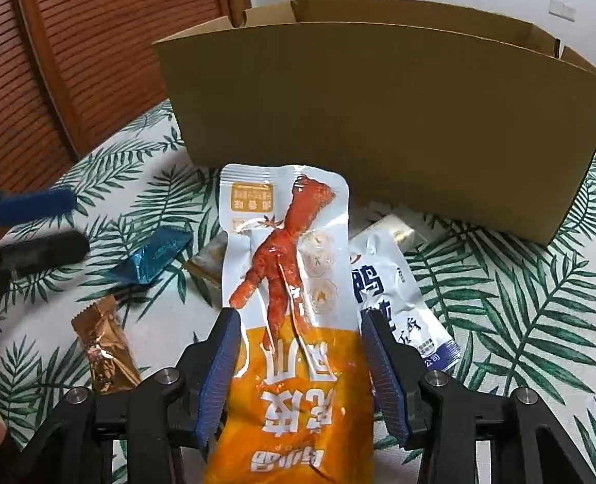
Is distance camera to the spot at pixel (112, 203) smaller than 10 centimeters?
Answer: No.
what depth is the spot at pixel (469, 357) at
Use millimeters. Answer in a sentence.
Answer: The spot at pixel (469, 357) lies at roughly 135 millimeters from the camera.
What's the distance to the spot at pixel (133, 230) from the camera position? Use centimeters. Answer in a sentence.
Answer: In this image, the depth of the spot at pixel (133, 230) is roughly 22.9 centimeters.
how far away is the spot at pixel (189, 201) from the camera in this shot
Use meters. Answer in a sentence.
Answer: The spot at pixel (189, 201) lies at roughly 0.247 meters from the camera.
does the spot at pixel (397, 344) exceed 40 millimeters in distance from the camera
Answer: Yes.
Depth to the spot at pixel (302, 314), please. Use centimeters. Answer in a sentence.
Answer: The distance from the camera to the spot at pixel (302, 314) is 13.3 centimeters.
